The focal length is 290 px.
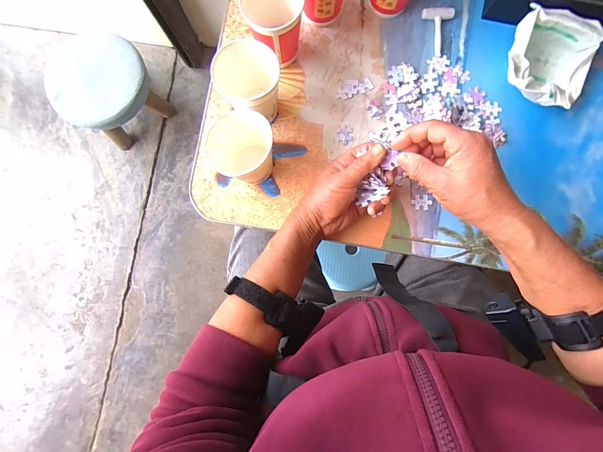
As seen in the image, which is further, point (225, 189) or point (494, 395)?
point (225, 189)

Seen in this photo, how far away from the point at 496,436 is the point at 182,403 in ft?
0.77

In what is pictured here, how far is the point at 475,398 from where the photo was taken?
18.0 cm

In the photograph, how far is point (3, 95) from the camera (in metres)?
0.88

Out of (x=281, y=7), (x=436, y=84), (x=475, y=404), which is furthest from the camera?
(x=436, y=84)

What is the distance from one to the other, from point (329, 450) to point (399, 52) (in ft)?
1.49

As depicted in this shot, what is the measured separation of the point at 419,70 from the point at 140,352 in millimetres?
978

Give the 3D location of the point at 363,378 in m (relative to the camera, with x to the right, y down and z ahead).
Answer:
(0.044, 0.106, 0.206)

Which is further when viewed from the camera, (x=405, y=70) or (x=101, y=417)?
(x=101, y=417)

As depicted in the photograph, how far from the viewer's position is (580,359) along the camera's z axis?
270 mm

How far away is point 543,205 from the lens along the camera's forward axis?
38.6 centimetres

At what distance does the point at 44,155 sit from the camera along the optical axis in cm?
117.3

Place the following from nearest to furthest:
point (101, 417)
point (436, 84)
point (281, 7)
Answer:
point (281, 7), point (436, 84), point (101, 417)

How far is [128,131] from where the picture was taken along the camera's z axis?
0.88 metres

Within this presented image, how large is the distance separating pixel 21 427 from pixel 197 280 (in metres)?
0.64

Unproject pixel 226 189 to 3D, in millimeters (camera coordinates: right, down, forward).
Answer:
(-101, -50, 398)

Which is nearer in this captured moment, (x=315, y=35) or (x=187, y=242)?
(x=315, y=35)

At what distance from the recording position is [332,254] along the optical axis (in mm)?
706

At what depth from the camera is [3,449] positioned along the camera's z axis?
83.3 centimetres

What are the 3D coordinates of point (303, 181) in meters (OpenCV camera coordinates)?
(0.003, -0.059, 0.397)

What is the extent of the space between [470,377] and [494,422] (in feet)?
0.10

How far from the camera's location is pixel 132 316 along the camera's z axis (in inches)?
34.18

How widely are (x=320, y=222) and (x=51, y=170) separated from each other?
4.286ft
